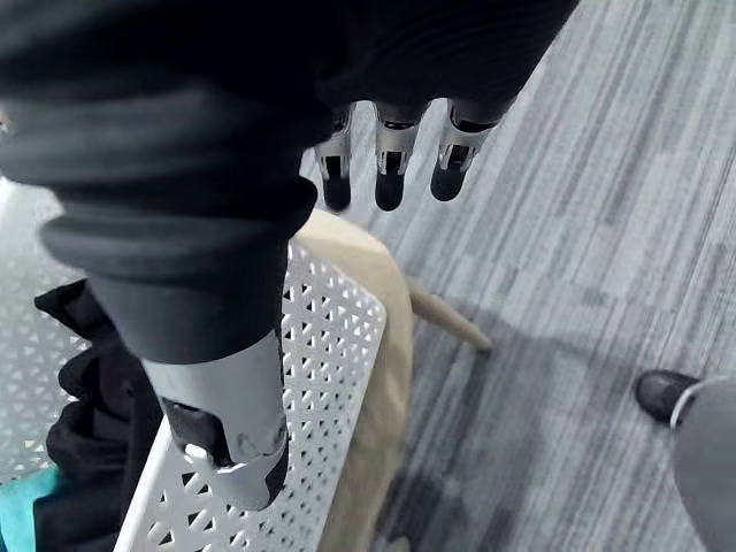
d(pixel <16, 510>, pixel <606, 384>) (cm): 68
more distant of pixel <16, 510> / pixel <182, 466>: pixel <16, 510>
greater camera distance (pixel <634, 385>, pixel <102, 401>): pixel <634, 385>
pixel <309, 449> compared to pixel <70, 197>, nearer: pixel <70, 197>
